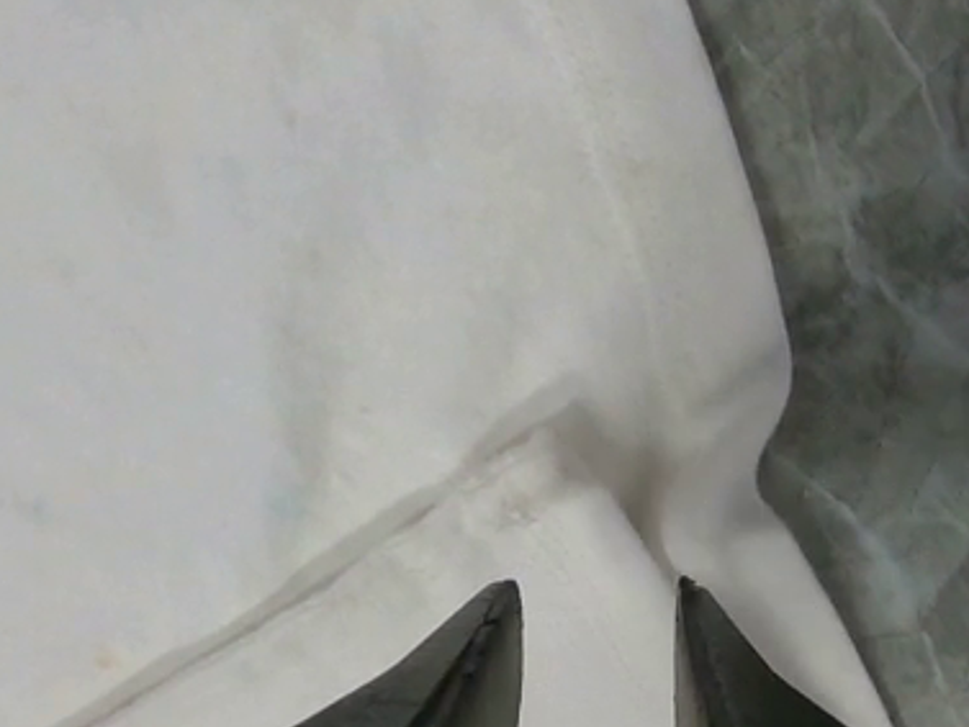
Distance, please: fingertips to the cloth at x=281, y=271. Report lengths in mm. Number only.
81
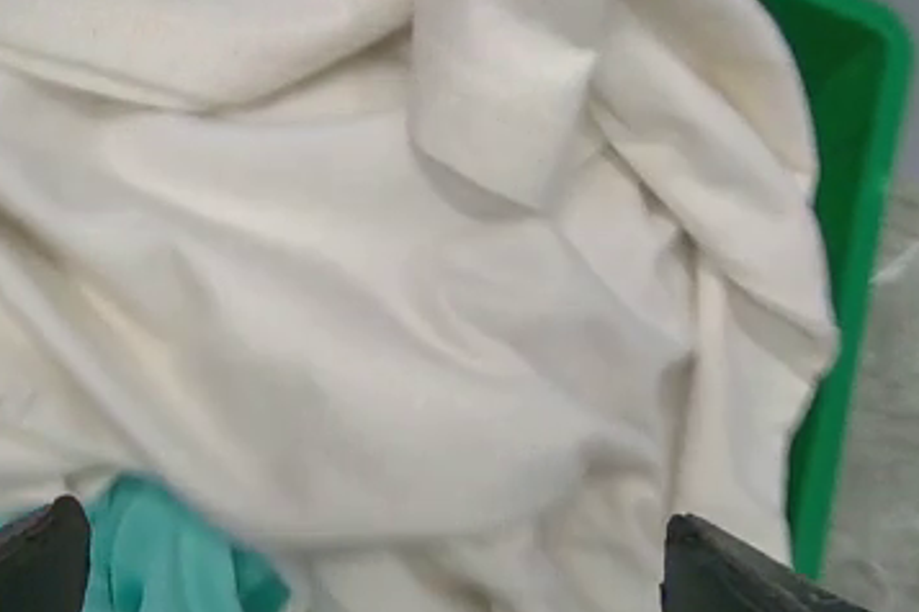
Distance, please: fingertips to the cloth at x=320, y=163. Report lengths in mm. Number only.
115
